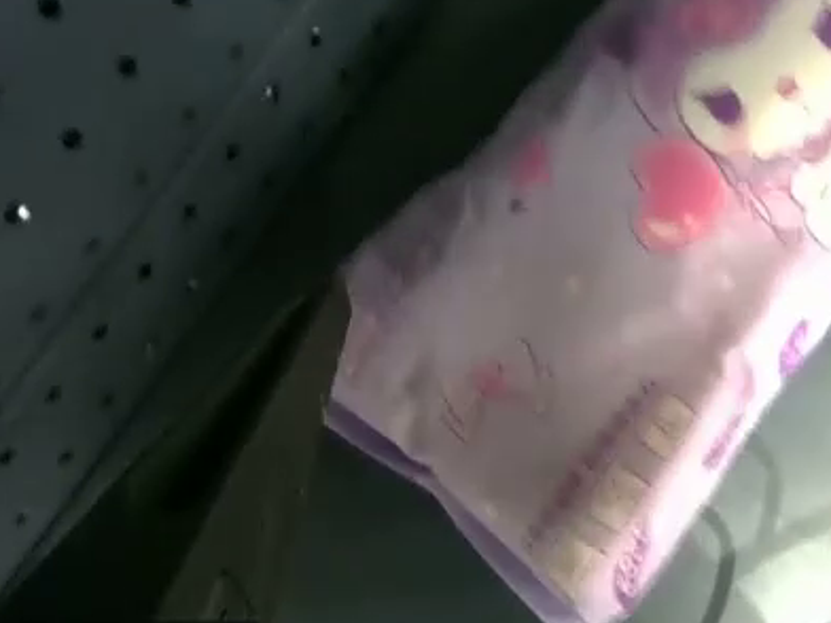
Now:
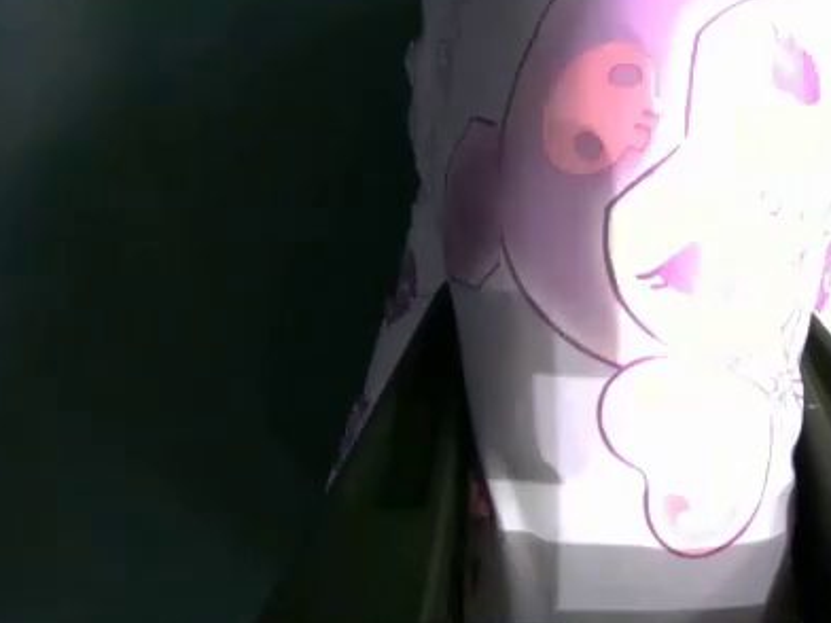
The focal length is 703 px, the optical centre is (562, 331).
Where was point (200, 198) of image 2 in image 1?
hidden
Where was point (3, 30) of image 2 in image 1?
[424, 57]
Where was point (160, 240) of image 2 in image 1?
hidden
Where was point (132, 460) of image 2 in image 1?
hidden
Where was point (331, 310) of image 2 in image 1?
hidden
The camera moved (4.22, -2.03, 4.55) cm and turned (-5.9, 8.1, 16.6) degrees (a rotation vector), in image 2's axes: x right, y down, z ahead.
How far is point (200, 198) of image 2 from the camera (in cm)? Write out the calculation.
Same point in image 1: hidden, so can't triangulate
Estimated depth ≈ 21.4 cm
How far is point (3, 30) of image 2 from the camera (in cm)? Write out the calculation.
Same point in image 1: (424, 57)
Lens distortion: small
With the camera's turn undone = (424, 57) rotated by (5.9, -8.1, -16.6) degrees = (217, 27)
Shift in x = 217 - 3 = 214 px
Pixels from centre = 217 - 562 = -345 px
Depth = (focal length × move right - pixels from centre × move ahead) / shift = (703 × 4.22 - (-345) × 4.55) / 214 = (2966.66 - (-1569.75)) / 214 = 4536.41 / 214 = 21.2 cm
